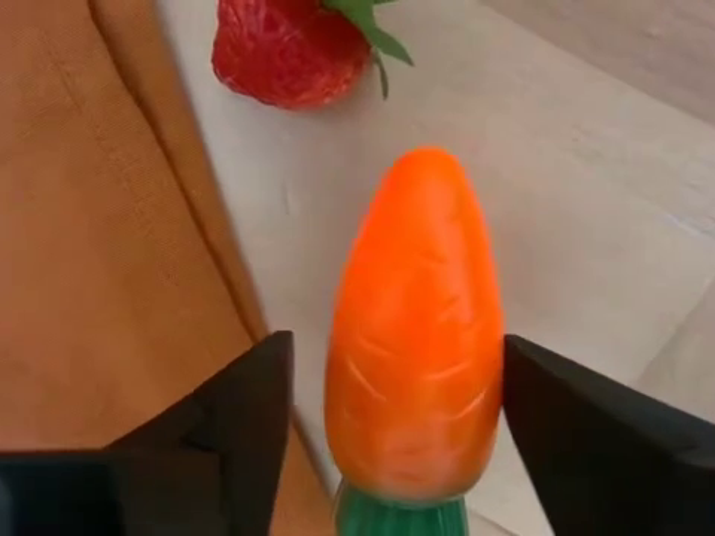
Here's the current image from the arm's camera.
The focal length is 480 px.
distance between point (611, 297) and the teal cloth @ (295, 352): Not in view.
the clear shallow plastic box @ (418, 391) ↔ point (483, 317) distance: Can't see any clear shallow plastic box.
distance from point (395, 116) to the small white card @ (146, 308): Small white card not visible.
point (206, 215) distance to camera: 12.4 centimeters.
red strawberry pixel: (294, 54)
